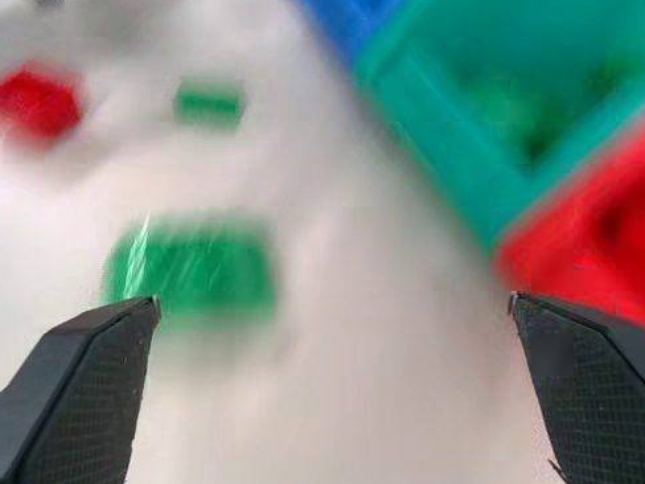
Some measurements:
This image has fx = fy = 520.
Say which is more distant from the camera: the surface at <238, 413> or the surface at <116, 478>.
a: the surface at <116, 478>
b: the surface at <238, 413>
b: the surface at <238, 413>
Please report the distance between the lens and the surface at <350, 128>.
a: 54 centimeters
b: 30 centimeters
b: 30 centimeters
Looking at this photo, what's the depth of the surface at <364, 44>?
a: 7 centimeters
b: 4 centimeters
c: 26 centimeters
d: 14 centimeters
c: 26 centimeters
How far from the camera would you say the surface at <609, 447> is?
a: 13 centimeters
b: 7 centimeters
b: 7 centimeters
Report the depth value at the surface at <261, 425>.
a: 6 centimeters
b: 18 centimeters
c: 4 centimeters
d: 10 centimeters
b: 18 centimeters
